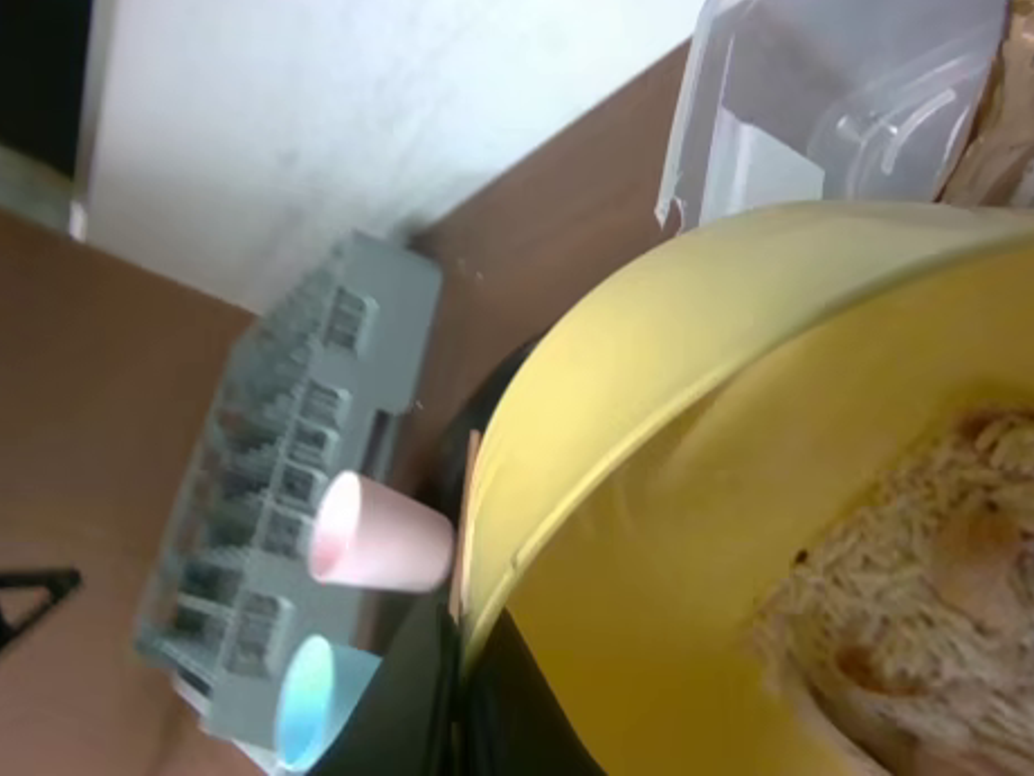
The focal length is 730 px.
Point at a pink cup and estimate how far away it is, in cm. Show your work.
Pixel: (383, 538)
Edge pixels: (376, 588), (390, 490)
Apparent size = sqrt((390 - 376)**2 + (588 - 490)**2) = 99 px
Physical size ~ 6.5 cm
Depth = focal length * physical size / apparent size = 730 * 6.5 / 99 = 47.9 cm
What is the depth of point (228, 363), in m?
1.114
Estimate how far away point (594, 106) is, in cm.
59.2
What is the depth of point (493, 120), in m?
0.641
